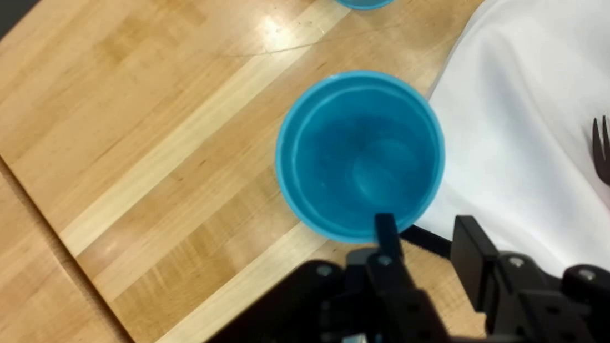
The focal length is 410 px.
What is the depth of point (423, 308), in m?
0.095
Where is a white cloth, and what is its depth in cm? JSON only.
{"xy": [557, 62], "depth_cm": 30.3}
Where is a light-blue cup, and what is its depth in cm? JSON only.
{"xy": [377, 111], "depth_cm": 21.3}
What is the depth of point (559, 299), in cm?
10.1
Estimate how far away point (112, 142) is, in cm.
35.6
